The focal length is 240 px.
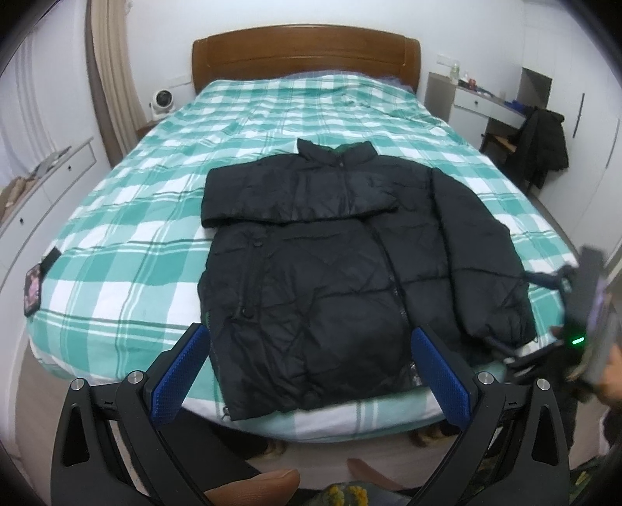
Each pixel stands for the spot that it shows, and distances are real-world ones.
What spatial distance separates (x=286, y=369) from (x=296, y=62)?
2.024m

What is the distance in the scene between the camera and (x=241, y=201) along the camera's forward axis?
0.405 meters

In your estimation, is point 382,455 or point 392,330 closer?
point 392,330

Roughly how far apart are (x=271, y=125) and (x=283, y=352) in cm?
91.6

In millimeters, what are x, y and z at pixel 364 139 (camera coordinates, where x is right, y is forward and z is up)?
(194, 776, 430)

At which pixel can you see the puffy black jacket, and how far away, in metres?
(350, 264), 0.319 metres

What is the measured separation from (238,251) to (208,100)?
1.450 metres

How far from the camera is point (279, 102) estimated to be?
1.227 m

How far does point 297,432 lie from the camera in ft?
0.825

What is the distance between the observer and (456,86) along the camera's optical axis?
122.6 cm

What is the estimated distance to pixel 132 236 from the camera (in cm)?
41.4

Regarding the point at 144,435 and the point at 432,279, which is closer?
the point at 144,435

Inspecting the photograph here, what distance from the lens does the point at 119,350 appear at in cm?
26.1

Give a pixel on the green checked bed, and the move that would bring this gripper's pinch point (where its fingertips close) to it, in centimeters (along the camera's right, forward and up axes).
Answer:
[128, 233], offset (-39.9, 29.0, 9.1)

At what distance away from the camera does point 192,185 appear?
533mm

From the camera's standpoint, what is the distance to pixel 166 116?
5.266 ft

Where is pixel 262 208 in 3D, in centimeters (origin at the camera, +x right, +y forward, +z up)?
(-8.1, 39.7, 8.7)

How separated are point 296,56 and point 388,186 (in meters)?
1.733
